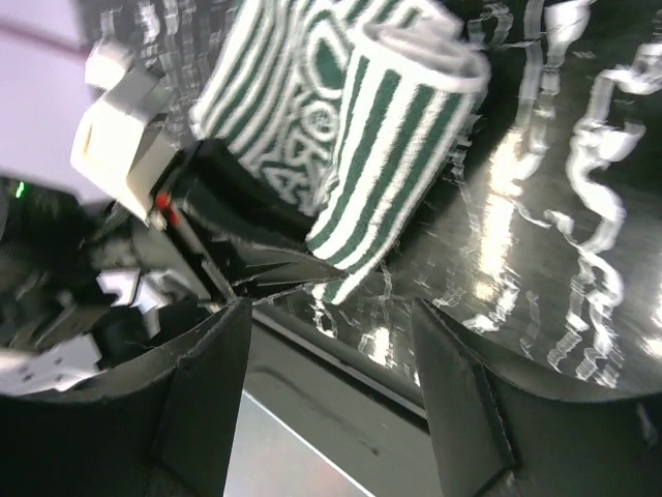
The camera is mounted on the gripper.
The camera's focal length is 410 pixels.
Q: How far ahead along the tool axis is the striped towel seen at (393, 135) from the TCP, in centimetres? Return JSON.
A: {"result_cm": 9.6}
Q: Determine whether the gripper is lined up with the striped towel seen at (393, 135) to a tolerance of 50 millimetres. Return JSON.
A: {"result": true}
